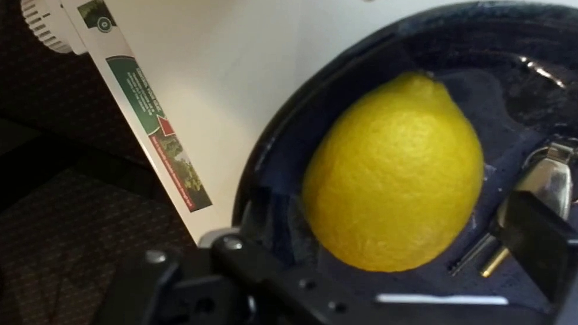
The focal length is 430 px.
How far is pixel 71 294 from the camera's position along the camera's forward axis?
1.183m

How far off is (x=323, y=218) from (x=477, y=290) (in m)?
0.113

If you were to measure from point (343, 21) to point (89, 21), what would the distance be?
10.28 inches

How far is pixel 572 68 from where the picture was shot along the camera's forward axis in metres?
0.150

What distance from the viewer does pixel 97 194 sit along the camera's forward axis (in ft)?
3.472

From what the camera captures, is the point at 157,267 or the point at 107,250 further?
the point at 107,250

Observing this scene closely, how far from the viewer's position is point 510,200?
0.511ft

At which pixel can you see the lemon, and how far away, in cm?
[393,181], 13.1 cm

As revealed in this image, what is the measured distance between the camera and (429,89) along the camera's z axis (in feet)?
0.460

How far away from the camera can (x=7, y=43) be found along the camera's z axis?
0.959 meters

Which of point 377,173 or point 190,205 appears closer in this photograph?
point 377,173

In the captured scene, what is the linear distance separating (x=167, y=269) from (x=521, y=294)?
0.180 metres

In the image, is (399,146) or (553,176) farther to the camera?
(553,176)

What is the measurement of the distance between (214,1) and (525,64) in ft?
0.418

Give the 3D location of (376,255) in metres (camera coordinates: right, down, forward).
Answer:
(0.029, 0.031, 0.144)

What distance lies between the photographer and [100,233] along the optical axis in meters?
1.100

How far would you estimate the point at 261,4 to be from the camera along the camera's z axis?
7.19 inches

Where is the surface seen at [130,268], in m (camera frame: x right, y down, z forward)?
(-0.037, 0.025, 0.105)
